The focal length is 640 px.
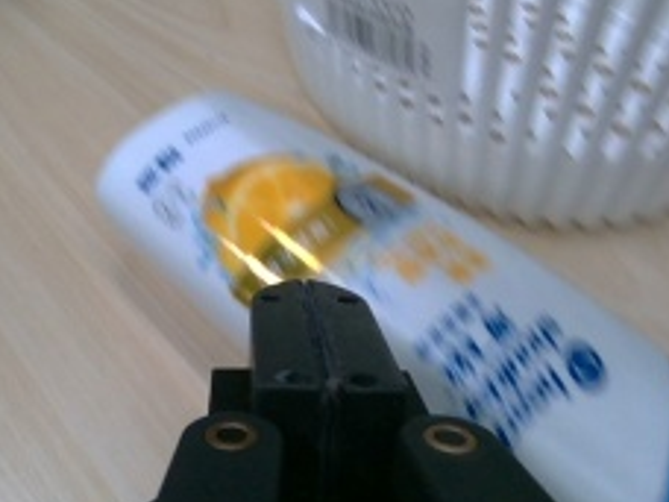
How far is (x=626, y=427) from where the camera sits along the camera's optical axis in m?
0.111

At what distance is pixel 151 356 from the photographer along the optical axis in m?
0.167

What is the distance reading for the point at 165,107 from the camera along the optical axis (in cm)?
22.2

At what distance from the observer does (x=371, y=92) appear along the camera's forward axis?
168mm

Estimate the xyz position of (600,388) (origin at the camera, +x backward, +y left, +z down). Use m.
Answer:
(-0.121, -0.047, 0.025)

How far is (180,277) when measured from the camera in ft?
0.507

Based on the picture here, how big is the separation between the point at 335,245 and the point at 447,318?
0.093ft

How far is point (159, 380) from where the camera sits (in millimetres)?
163

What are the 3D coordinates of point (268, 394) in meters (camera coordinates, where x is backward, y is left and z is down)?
(-0.074, 0.008, 0.017)

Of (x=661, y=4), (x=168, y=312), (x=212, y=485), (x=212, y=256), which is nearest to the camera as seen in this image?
(x=212, y=485)

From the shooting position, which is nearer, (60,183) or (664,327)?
(664,327)

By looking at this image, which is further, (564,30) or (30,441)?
(30,441)

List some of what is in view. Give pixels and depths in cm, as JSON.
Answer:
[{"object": "white tube", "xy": [438, 297], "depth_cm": 13.1}]

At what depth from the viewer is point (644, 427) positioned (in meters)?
0.110

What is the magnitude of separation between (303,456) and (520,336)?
0.213ft

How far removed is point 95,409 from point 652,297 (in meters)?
0.144

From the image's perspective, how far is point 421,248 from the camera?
0.139 m

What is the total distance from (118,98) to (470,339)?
6.39 inches
